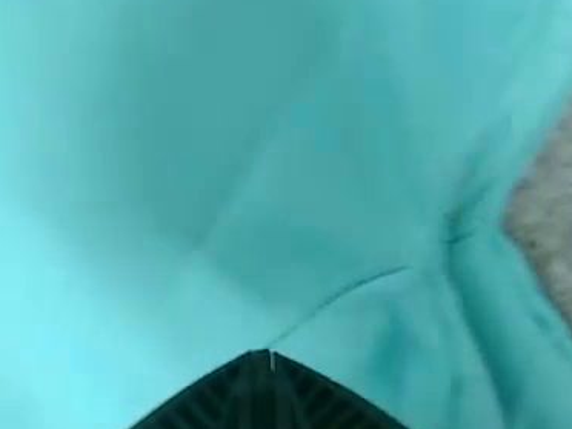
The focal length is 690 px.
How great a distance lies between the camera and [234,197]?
15.0 cm

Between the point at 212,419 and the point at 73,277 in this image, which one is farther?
the point at 73,277

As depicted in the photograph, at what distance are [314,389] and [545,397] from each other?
0.06m

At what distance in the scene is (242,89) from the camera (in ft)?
0.48

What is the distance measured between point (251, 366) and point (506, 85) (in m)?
0.07

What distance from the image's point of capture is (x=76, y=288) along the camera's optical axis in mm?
149

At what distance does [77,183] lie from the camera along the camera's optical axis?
0.499 feet

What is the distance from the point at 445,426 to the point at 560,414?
26 mm

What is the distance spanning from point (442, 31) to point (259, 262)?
59 mm

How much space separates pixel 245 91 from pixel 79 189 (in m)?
0.04

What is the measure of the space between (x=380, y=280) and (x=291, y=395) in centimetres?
3.7

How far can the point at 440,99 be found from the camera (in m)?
0.14

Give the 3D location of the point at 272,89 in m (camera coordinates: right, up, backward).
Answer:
(-0.003, 0.026, -0.145)

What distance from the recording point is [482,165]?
0.14m

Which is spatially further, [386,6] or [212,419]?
[386,6]

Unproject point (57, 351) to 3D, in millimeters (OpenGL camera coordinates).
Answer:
(-49, -30, -151)

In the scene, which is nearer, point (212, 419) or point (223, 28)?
point (212, 419)

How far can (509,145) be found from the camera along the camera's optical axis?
0.14 m

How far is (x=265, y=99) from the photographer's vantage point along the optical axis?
14.6cm

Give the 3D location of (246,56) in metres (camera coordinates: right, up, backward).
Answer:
(-0.008, 0.032, -0.144)

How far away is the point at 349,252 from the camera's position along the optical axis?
0.471ft
